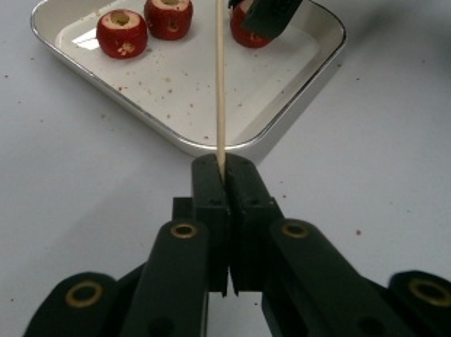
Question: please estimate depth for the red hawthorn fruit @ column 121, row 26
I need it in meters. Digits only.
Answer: 0.17

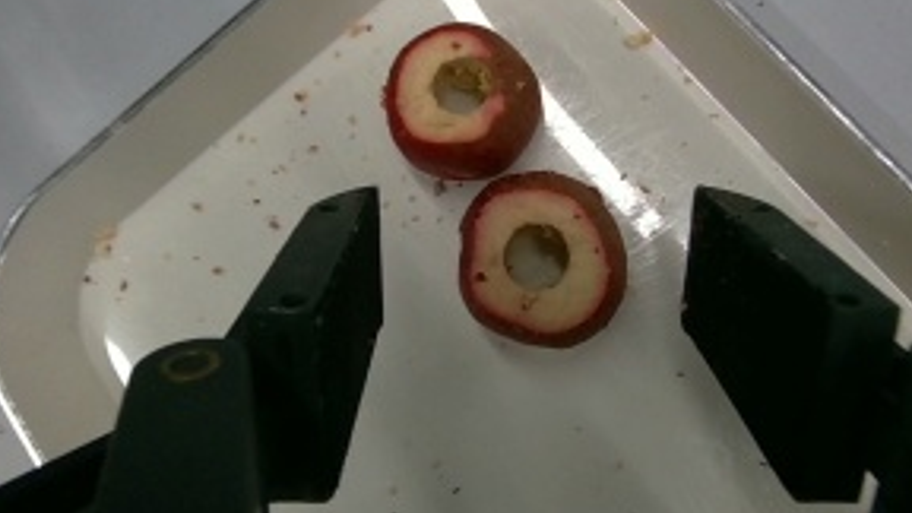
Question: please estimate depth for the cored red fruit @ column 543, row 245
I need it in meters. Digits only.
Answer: 0.12

